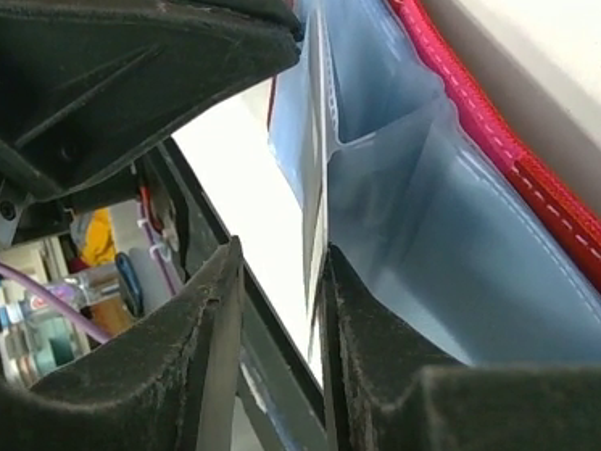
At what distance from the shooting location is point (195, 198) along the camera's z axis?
0.406 meters

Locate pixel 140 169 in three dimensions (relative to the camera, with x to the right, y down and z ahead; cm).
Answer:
(-12.3, -4.4, 48.9)

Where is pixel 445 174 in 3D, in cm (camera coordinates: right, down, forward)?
(2.9, -1.0, 12.5)

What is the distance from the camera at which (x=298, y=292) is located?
0.889 feet

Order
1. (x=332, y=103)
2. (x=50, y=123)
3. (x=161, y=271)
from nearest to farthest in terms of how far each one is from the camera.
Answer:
(x=332, y=103) < (x=50, y=123) < (x=161, y=271)

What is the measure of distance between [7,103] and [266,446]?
12.16 inches

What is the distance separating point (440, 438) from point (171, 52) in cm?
14.6

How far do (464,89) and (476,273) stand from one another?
0.036 meters

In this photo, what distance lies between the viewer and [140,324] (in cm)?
9.8

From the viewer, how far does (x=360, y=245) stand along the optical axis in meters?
0.154

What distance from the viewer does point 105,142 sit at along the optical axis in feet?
0.599

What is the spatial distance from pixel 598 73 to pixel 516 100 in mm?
20

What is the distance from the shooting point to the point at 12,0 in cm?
14.0

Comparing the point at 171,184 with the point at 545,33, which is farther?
the point at 171,184

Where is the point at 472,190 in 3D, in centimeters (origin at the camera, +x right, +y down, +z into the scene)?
(3.2, -0.7, 11.8)

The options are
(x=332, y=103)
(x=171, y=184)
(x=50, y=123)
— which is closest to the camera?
(x=332, y=103)

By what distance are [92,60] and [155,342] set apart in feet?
0.323

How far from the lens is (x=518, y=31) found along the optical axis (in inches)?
4.37

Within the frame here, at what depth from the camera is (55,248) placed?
2656mm

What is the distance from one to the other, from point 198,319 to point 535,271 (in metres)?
0.058

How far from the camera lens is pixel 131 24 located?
15.4 cm

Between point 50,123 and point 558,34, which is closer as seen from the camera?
point 558,34

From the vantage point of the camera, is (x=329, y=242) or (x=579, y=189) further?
(x=329, y=242)
